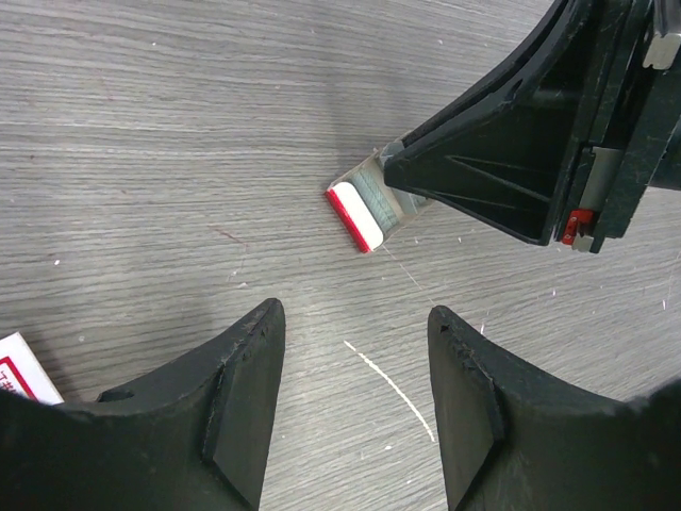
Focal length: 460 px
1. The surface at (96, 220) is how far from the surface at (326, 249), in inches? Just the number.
4.0
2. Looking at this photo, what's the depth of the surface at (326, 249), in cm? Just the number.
23.4
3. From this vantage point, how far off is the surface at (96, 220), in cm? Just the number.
18.5
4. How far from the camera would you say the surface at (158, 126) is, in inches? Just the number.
7.9
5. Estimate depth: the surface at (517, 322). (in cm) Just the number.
29.7
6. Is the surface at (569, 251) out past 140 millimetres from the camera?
yes
